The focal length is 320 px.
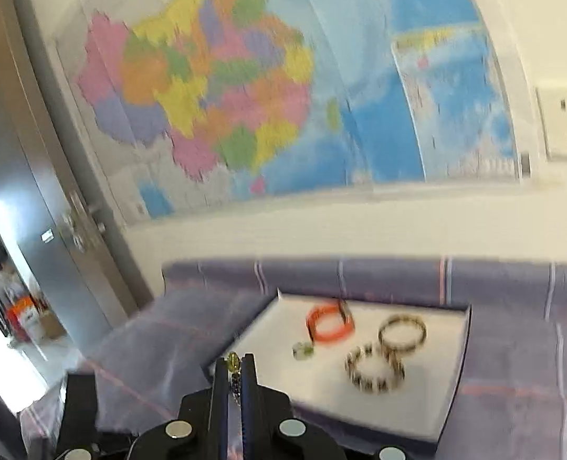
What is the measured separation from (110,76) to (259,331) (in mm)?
636

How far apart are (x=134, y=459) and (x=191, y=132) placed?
0.58 meters

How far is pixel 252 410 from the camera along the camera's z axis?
8.0 centimetres

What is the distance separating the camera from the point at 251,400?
8.5cm

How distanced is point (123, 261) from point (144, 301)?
0.15 m

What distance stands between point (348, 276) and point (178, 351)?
294 mm

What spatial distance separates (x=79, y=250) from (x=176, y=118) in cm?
48.2

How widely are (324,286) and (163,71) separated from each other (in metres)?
0.49

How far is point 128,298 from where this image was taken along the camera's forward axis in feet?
2.61

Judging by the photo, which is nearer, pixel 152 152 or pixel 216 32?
pixel 216 32

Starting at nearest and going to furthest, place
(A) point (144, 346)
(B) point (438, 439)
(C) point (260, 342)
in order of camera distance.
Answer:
1. (B) point (438, 439)
2. (C) point (260, 342)
3. (A) point (144, 346)

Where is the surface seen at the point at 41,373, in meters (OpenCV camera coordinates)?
(-2.034, 1.153, 1.945)

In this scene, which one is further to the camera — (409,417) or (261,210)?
(261,210)

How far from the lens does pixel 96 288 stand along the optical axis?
31.80 inches

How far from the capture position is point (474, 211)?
37.8 cm

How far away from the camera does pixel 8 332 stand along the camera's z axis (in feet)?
8.47

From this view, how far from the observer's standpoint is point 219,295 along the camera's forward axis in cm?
59.5

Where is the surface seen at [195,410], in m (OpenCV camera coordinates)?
(-0.024, 0.051, 0.079)

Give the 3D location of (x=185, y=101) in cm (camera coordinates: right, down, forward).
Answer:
(-16.9, -24.2, 54.0)

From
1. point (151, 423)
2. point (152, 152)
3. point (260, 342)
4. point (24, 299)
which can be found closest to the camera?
point (151, 423)

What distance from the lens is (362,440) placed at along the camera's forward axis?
247 millimetres

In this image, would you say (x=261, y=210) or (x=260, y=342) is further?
(x=261, y=210)

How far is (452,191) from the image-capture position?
38.6cm
